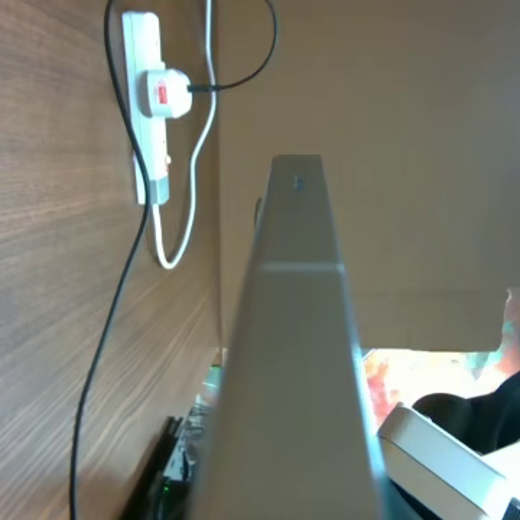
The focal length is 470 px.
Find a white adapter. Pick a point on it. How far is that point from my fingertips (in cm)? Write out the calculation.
Where the fingertips would meet: at (293, 426), depth ≈ 9.5 cm
White adapter: at (158, 84), depth ≈ 47.8 cm
Ahead = object depth - fingertip depth = 47.8 - 9.5 = 38.3 cm
Right of the fingertips ≈ -14.3 cm
Down from the fingertips ≈ -21.5 cm
Straight-line distance = sqrt(ahead^2 + right^2 + down^2) = sqrt(38.3^2 + (-14.3)^2 + (-21.5)^2) = 46.2 cm
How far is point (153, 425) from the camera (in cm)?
62.4
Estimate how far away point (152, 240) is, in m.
0.59
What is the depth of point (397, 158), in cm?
94.1
